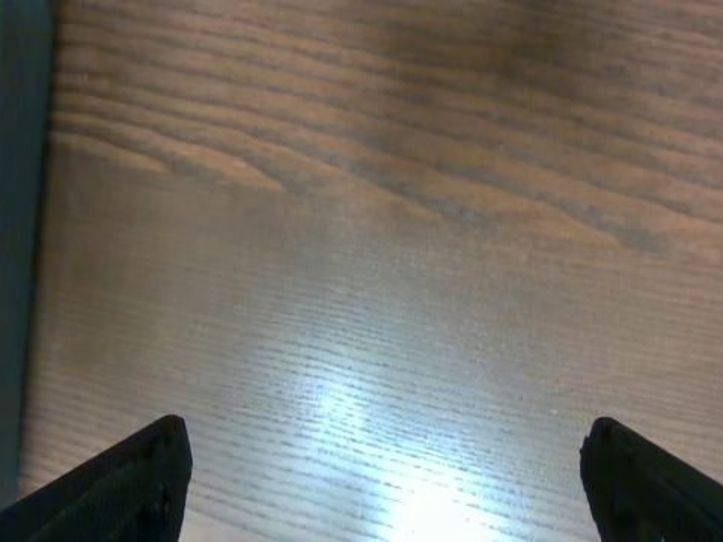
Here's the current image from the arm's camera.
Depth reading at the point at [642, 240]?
0.220 metres
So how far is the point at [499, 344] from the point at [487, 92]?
0.119 metres
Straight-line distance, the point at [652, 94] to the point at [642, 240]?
0.066 metres
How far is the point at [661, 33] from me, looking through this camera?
0.212 metres
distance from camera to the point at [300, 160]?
0.239 metres
